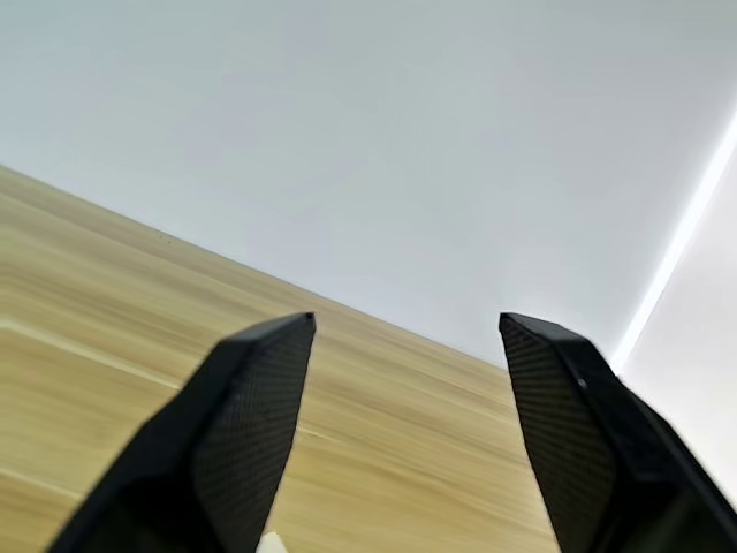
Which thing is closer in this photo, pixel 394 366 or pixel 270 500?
pixel 270 500

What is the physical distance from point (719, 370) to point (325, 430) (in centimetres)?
58.1

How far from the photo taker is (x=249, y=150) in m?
0.481

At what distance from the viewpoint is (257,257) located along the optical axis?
0.530m

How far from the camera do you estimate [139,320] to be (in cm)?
32.5

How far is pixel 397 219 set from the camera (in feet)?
1.752

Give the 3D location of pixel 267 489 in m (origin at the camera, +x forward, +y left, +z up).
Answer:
(0.075, 0.023, -0.041)

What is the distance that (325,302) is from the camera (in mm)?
550

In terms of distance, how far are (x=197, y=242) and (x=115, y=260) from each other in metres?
0.122

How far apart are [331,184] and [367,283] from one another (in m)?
0.161

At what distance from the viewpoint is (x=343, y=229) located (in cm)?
53.1

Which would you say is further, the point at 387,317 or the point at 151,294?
the point at 387,317

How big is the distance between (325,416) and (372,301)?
283mm

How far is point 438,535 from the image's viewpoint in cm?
25.0

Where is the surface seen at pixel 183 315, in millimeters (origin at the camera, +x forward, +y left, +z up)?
(365, 199, -19)

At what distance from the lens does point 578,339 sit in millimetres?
73

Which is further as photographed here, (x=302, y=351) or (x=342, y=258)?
(x=342, y=258)
